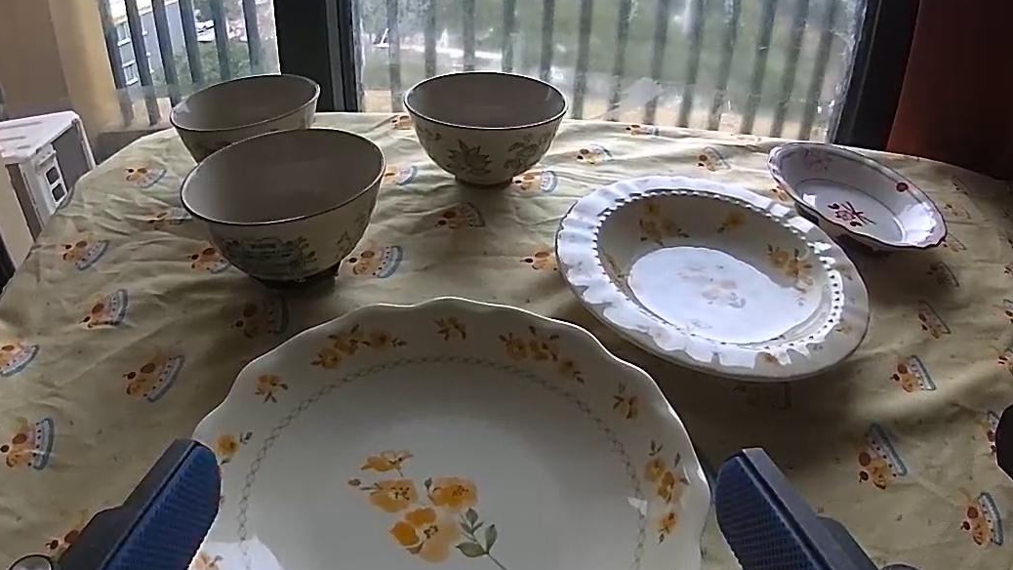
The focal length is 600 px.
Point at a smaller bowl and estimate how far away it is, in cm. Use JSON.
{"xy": [482, 103], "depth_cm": 49.9}
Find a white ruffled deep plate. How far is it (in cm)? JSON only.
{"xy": [449, 545], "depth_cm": 23.1}
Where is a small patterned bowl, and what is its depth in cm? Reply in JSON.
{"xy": [226, 112], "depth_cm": 49.1}
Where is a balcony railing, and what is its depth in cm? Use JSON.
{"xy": [661, 3], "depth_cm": 68.6}
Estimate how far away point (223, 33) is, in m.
2.12
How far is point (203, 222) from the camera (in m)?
0.31
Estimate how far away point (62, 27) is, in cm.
190.1
